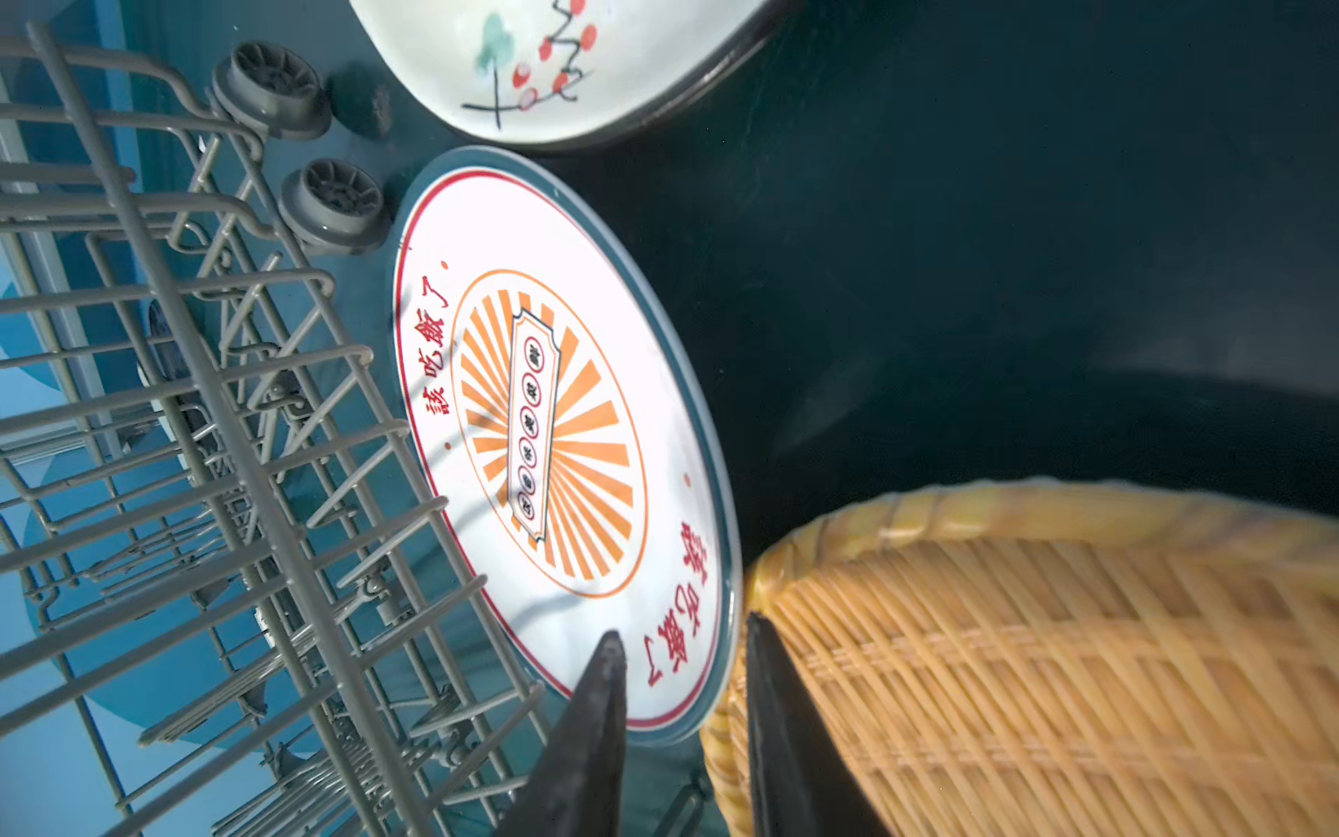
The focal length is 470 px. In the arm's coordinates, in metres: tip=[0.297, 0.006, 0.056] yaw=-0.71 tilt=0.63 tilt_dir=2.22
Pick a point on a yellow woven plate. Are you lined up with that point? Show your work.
Yellow woven plate: pixel (1067, 655)
Going straight down, the gripper lands at: (719, 585)
Error right in the picture ≈ 0.062 m
Error up in the picture ≈ 0.010 m (as if seen from straight overhead; perspective puts the point's pixel below the landing spot)
Picture right, in the arm's axes = (cos(yaw), sin(yaw)) = (cos(-0.71), sin(-0.71)) = (0.758, -0.652)
Picture up, in the arm's axes = (-sin(yaw), cos(yaw)) = (0.652, 0.758)
Move = error right × picture right + error up × picture up = 0.062 × (0.758, -0.652) + 0.010 × (0.652, 0.758) = (0.054, -0.033) m
New position = tip + move = (0.297, 0.006) + (0.054, -0.033) = (0.351, -0.027) m
Distance to move = √(0.054² + (-0.033)²) = 0.063 m
Lined up (within 0.02 m)? 0.063 ≥ 0.02, so no
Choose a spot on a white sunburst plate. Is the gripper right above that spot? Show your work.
White sunburst plate: pixel (565, 437)
Going straight down, the gripper lands at: (719, 585)
Error right in the picture ≈ -0.063 m
Error up in the picture ≈ 0.014 m
Picture right, in the arm's axes = (cos(yaw), sin(yaw)) = (cos(-0.71), sin(-0.71)) = (0.758, -0.652)
Picture up, in the arm's axes = (-sin(yaw), cos(yaw)) = (0.652, 0.758)
Move = error right × picture right + error up × picture up = -0.063 × (0.758, -0.652) + 0.014 × (0.652, 0.758) = (-0.039, 0.052) m
New position = tip + move = (0.297, 0.006) + (-0.039, 0.052) = (0.258, 0.058) m
Distance to move = √((-0.039)² + 0.052²) = 0.065 m
Lined up (within 0.02 m)? 0.065 ≥ 0.02, so no
